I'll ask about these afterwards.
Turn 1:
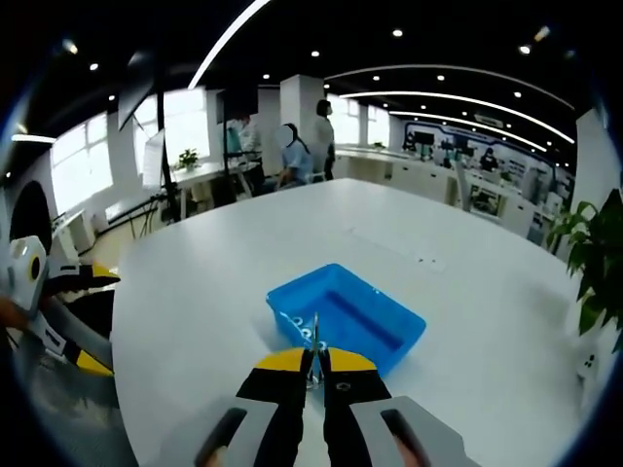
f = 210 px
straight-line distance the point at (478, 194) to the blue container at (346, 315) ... 4.6 m.
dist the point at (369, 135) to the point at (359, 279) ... 6.3 m.
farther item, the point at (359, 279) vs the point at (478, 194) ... The point at (478, 194).
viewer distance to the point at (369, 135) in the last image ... 5.3 m.
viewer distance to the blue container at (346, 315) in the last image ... 0.3 m.
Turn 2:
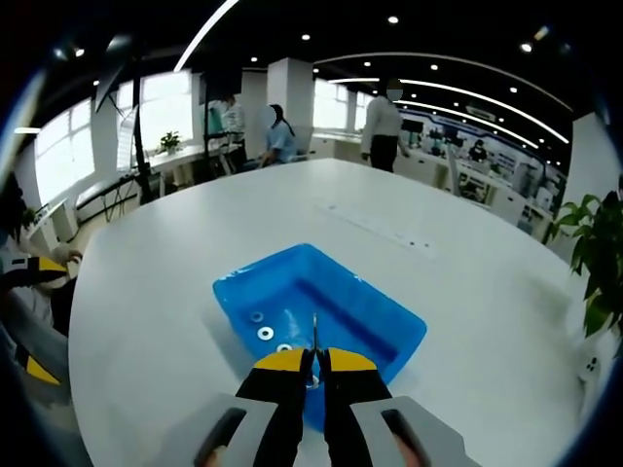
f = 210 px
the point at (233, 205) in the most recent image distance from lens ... 0.5 m.
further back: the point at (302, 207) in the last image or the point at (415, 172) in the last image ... The point at (415, 172) in the last image.
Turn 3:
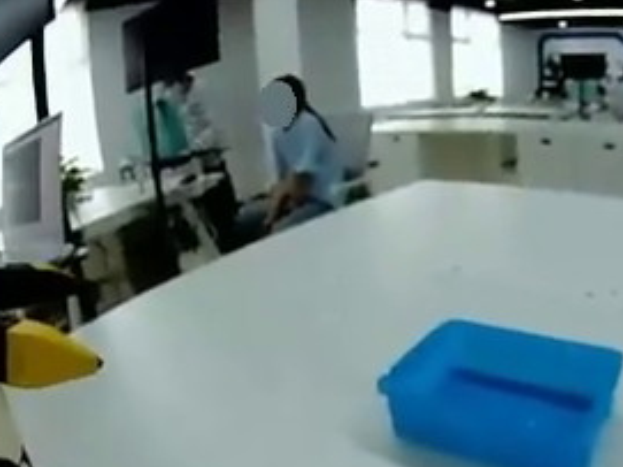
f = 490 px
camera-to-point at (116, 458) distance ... 0.4 m.
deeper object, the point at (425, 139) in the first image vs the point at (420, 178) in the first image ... The point at (425, 139) in the first image.
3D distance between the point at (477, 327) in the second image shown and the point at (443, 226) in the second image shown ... 0.3 m.
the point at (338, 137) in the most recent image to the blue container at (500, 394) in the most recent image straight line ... 2.2 m.
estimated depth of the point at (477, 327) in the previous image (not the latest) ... 0.2 m.
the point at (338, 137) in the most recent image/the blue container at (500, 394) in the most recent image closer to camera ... The blue container at (500, 394) in the most recent image.
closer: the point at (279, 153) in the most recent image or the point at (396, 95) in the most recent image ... The point at (279, 153) in the most recent image.
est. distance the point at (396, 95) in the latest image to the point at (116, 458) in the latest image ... 5.7 m.
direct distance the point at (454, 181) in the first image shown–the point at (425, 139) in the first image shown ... 2.6 m.
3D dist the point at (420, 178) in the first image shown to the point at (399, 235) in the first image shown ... 2.1 m.
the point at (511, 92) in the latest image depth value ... 5.6 m.
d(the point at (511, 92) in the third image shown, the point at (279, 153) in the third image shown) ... 4.4 m.
